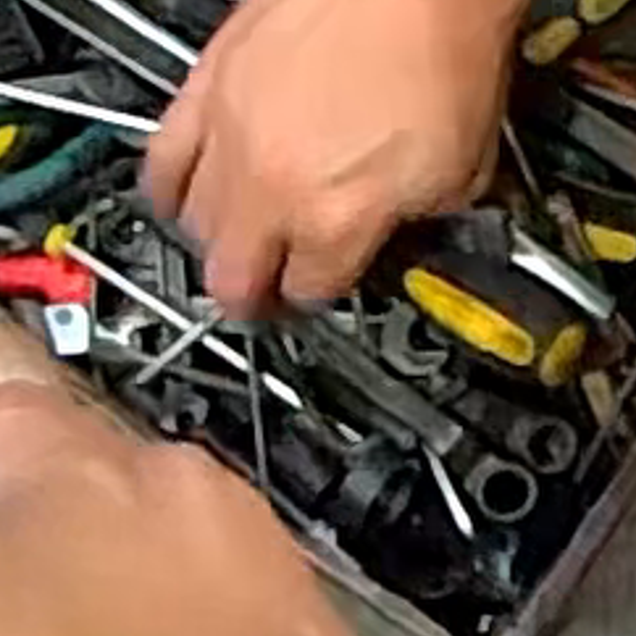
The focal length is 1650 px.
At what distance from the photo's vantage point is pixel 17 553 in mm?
141

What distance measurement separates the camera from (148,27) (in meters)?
0.62

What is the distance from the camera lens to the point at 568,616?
25.29 inches

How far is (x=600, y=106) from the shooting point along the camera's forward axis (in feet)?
1.98

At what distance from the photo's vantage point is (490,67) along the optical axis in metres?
0.48

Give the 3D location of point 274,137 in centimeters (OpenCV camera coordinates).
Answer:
(-1.3, -5.5, 50.4)

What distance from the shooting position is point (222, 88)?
1.705 ft

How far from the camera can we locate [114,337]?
0.66 metres

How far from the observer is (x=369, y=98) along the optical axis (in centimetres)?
48.9

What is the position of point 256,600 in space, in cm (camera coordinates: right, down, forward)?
(-0.5, 2.4, 14.3)

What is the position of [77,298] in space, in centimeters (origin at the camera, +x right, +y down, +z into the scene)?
(-9.5, -0.8, 65.8)

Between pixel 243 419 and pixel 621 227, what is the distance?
0.541ft

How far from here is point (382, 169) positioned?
1.629ft
